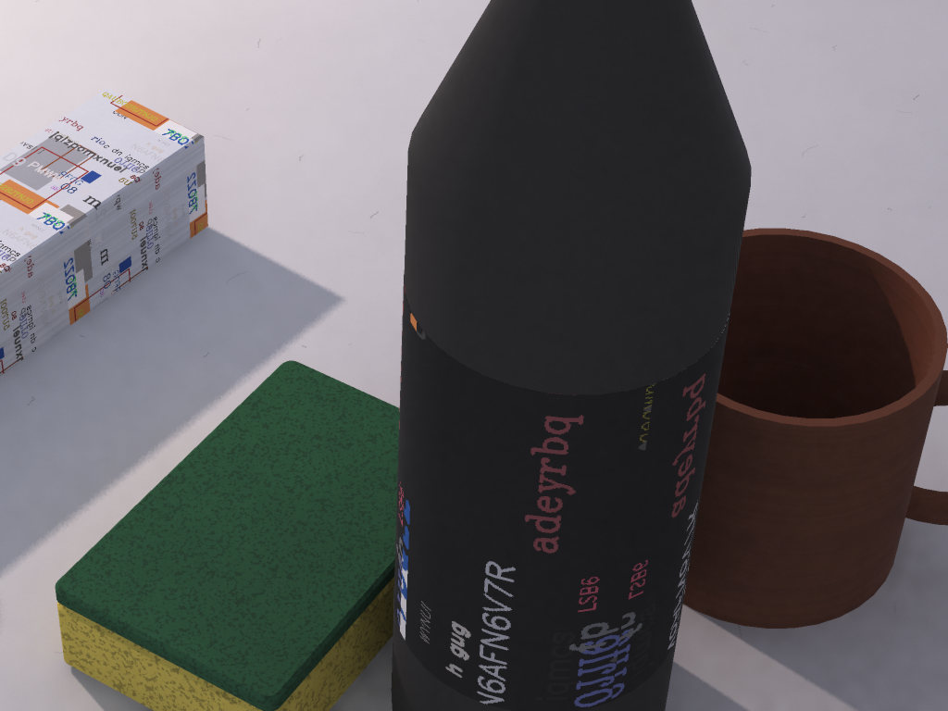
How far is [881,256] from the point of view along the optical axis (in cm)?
62.9

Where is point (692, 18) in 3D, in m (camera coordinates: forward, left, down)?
(0.451, -0.045, -0.070)

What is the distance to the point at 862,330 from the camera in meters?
0.645

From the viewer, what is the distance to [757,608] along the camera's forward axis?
0.623 metres

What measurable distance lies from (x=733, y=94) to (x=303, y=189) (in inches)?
6.82

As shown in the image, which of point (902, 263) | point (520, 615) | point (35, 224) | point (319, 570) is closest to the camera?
point (520, 615)

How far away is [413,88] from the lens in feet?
2.693

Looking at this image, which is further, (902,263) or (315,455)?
(902,263)

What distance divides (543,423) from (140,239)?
0.905 feet

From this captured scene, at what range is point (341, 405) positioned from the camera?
0.643 m

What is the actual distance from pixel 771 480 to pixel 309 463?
0.435ft

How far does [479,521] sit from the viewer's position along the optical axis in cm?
51.1

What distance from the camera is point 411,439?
1.700 feet

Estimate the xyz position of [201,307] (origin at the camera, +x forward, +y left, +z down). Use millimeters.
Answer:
(722, 90, -16)

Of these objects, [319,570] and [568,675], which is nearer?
[568,675]

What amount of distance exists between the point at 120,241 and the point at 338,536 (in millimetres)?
161

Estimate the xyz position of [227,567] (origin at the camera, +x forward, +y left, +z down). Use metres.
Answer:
(0.593, 0.067, 0.058)

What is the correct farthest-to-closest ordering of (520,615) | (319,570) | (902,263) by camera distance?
(902,263) → (319,570) → (520,615)

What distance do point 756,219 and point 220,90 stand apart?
0.676 ft

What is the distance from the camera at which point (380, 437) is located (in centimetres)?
63.4

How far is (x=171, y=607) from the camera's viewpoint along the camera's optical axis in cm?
58.2

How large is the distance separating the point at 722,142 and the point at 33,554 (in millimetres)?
272

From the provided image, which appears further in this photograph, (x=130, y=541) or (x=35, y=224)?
(x=35, y=224)
